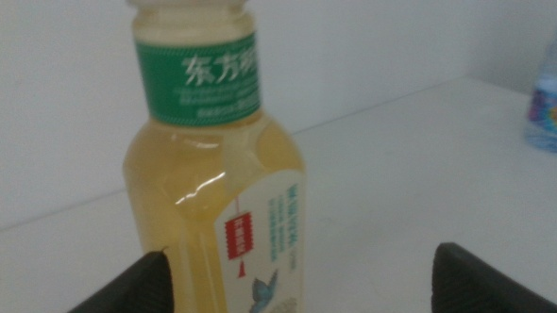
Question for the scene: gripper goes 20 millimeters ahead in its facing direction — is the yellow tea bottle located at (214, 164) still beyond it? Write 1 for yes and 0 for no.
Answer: 1
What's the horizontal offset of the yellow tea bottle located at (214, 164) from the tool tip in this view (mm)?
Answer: 32 millimeters left
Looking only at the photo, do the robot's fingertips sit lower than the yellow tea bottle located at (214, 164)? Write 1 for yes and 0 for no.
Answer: 1
